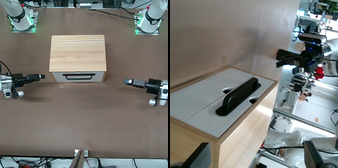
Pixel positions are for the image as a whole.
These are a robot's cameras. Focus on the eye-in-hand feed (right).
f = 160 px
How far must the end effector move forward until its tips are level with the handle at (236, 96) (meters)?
0.211 meters
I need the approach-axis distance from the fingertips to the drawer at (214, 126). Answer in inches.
5.5 inches
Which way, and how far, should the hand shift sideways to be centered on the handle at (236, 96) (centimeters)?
left 6.5 centimeters
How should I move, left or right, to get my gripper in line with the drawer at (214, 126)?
left
